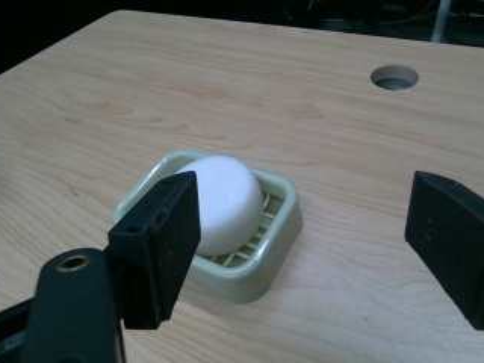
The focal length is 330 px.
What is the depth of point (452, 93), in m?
0.33
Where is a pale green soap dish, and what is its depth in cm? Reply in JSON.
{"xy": [238, 274], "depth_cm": 19.1}
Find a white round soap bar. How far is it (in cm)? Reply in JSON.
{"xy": [230, 198], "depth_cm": 20.4}
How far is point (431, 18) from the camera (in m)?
1.75
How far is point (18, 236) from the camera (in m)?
0.28
